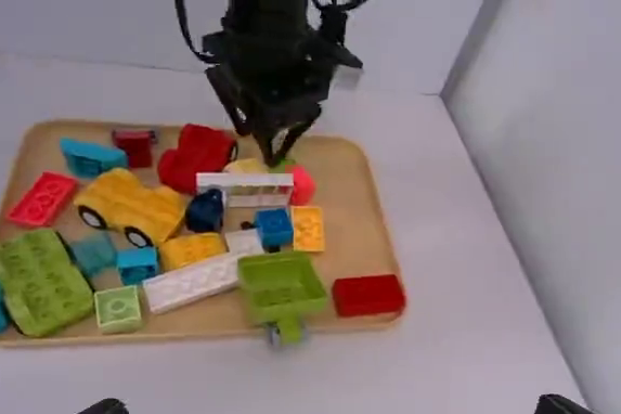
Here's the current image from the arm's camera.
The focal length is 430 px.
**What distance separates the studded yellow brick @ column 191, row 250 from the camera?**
395 mm

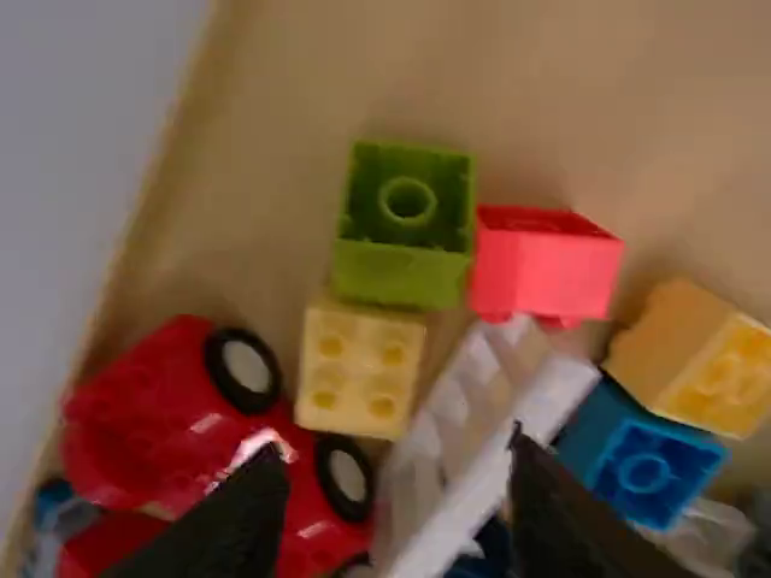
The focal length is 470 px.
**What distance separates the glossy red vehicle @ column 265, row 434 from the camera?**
134 mm

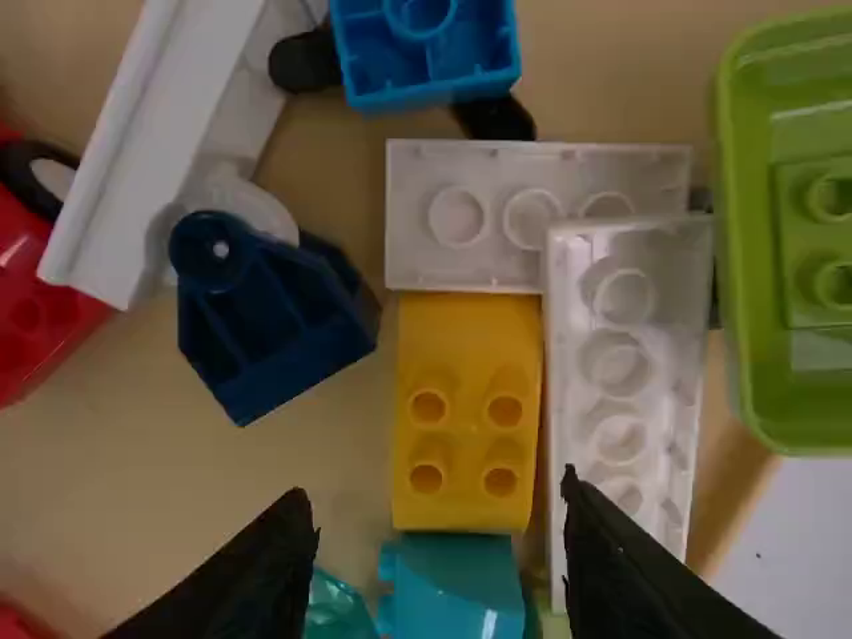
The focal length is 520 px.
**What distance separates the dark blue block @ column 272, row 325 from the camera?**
98 mm

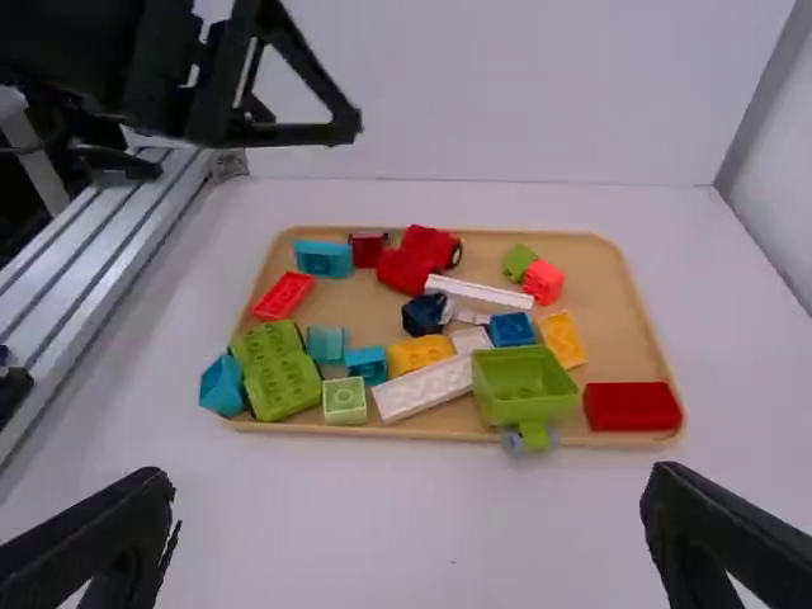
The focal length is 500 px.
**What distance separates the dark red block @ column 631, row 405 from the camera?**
378 mm

